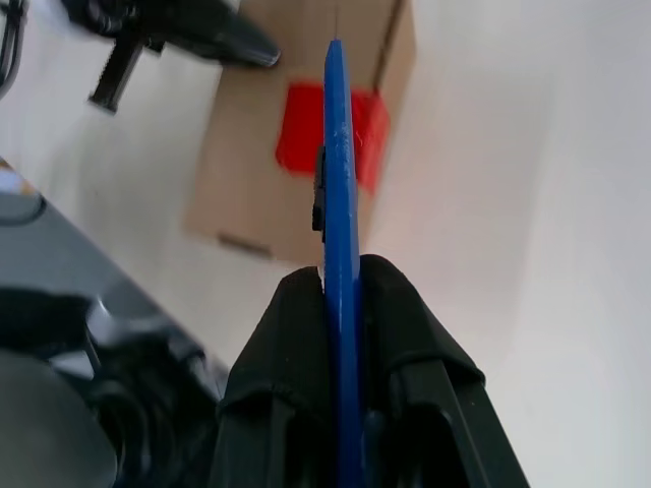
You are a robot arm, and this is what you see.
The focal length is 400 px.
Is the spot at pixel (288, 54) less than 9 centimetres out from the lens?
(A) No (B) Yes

(A)

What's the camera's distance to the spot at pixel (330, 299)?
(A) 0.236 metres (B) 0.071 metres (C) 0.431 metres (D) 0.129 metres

(B)

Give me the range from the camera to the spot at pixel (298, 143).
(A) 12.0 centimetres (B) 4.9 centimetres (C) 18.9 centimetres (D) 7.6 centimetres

(C)

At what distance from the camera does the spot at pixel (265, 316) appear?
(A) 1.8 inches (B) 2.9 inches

(B)

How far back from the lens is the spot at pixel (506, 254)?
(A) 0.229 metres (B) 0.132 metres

(A)

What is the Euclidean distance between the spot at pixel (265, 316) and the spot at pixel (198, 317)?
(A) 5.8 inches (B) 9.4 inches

(B)

